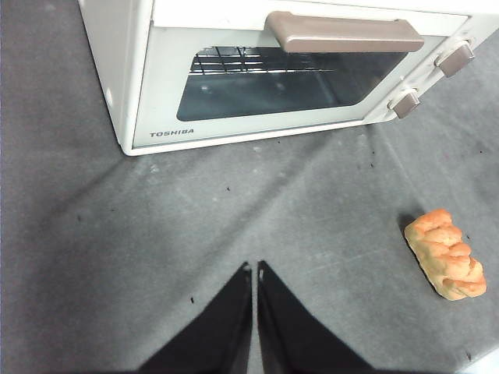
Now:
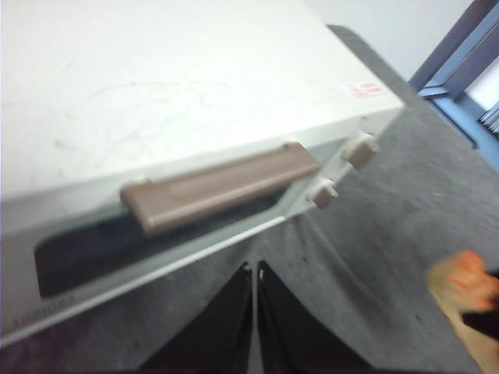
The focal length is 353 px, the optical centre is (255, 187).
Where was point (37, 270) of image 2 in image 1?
[187, 82]
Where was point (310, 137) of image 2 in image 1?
[418, 20]
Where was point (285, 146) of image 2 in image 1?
[396, 20]
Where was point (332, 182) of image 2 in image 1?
[417, 93]
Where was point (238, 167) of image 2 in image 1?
[357, 24]
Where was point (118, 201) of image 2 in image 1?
[262, 27]
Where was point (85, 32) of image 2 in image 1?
out of view
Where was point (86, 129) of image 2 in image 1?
out of view
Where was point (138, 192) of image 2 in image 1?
[282, 17]
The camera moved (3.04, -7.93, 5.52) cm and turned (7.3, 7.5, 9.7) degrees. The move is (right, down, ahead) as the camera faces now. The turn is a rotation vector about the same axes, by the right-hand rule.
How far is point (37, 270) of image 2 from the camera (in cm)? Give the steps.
In image 1: (187, 82)
Lens distortion: small
With the camera's turn undone = (187, 82) rotated by (-7.3, -7.5, -9.7) degrees = (127, 143)
Disparity in y = 143 − 270 = -127 px
Pixels from centre = 143 − 187 = -44 px
Depth = (focal length × move down − pixels from centre × move ahead) / disparity = (353 × (-7.93) − (-44) × 5.52) / (-127) = (-2799.29 − (-242.88)) / (-127) = -2556.41 / (-127) = 20.1 cm
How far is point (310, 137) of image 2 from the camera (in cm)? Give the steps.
In image 1: (418, 20)
Lens distortion: small
With the camera's turn undone = (418, 20) rotated by (-7.3, -7.5, -9.7) degrees = (335, 59)
Disparity in y = 59 − 137 = -78 px
Pixels from centre = 59 − 187 = -128 px
Depth = (focal length × move down − pixels from centre × move ahead) / disparity = (353 × (-7.93) − (-128) × 5.52) / (-78) = (-2799.29 − (-706.56)) / (-78) = -2092.73 / (-78) = 26.8 cm
